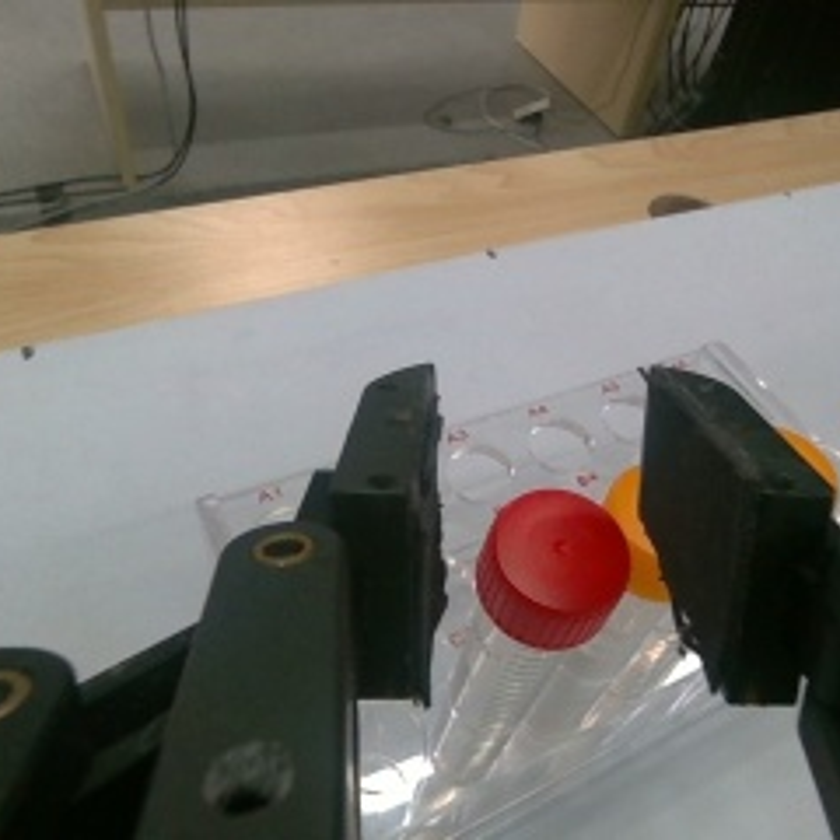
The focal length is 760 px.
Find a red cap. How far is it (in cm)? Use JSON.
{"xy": [554, 554], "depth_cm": 10.5}
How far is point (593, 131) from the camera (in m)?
1.926
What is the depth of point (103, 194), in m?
1.479
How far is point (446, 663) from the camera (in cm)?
15.6
